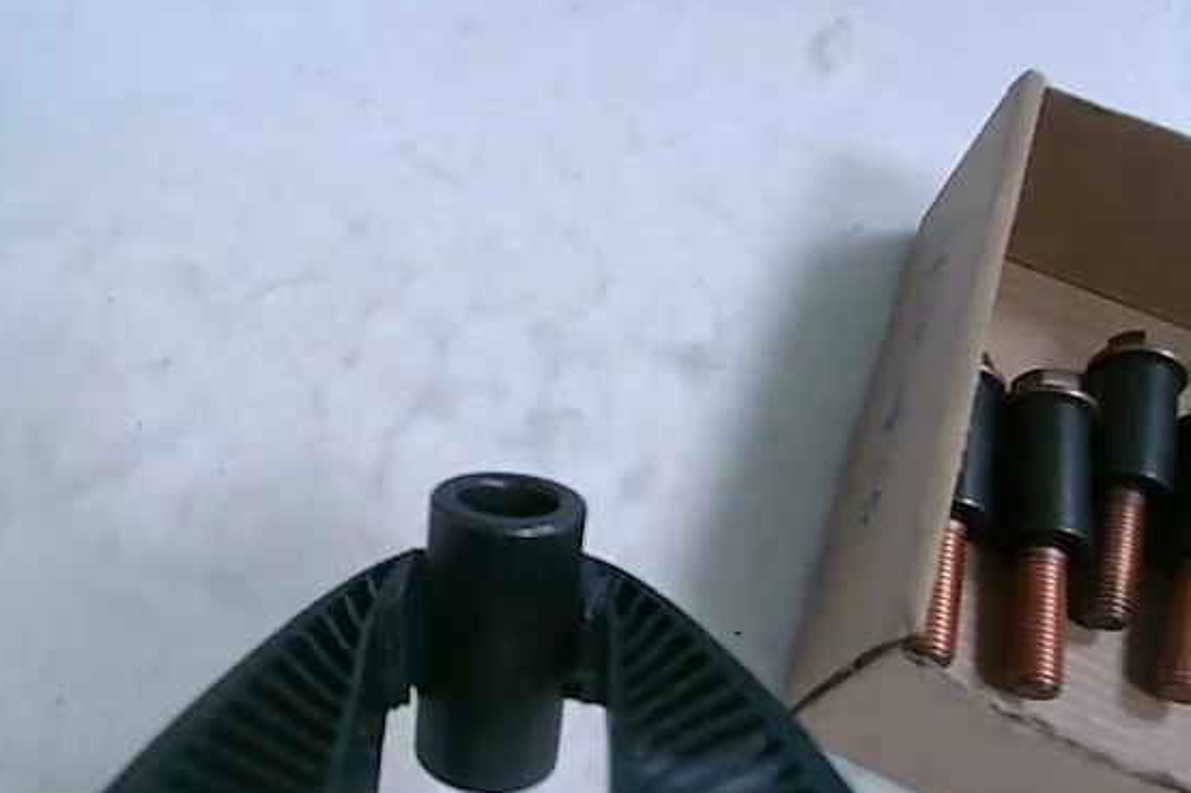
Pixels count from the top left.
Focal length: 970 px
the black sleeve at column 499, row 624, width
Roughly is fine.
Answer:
about 19 mm
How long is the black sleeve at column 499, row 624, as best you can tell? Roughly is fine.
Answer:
about 42 mm
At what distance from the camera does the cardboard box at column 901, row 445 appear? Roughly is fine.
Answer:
about 186 mm
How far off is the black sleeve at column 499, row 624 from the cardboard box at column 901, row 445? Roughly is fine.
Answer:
about 102 mm
